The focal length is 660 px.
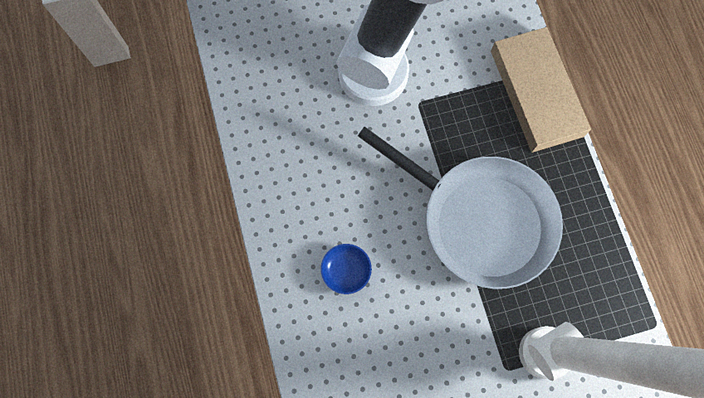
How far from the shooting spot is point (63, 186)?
6.853 ft

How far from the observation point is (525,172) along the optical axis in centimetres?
119.6

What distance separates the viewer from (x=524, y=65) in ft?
4.089

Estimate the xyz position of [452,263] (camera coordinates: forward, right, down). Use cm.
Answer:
(116.7, 17.7, 11.4)

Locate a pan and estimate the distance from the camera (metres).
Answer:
(487,217), 1.207 metres

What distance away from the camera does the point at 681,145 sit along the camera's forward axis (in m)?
2.130

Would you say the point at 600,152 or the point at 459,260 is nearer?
the point at 459,260

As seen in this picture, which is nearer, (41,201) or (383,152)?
(383,152)

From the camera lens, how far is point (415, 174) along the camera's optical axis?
1.181 meters

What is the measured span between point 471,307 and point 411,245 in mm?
153

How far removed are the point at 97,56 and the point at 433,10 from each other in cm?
128.5

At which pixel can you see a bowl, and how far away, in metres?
(346,269), 1.182 metres

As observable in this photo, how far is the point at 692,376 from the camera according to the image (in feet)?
2.109

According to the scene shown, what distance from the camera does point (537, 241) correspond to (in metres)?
1.196

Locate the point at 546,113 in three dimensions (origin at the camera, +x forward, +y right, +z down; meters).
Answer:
(1.222, 0.360, -0.159)

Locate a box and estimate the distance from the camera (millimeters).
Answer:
(540,89), 1234 millimeters

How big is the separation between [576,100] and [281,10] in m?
0.600

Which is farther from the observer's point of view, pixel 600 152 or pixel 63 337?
pixel 600 152

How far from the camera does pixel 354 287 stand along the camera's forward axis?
1168mm

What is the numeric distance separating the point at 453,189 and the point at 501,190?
89mm
